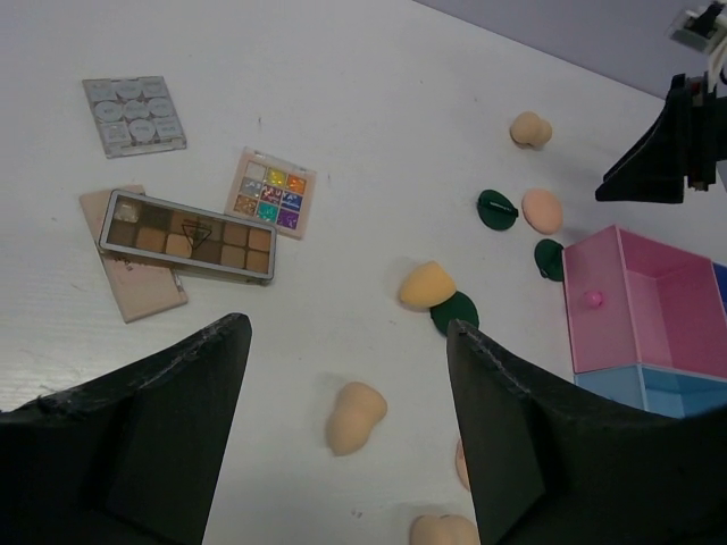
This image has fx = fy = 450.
> Nudge the stray palette at x=148, y=227 a little leftward in the picture: are the green disc at x=458, y=307 and the stray palette at x=148, y=227 then closer together or further apart?
A) closer together
B) further apart
B
> Suppose the green disc at x=458, y=307 and the stray palette at x=148, y=227 swapped spots. In the image, which side of the stray palette at x=148, y=227 would the green disc at x=458, y=307 then be on: left or right?
A) left
B) right
A
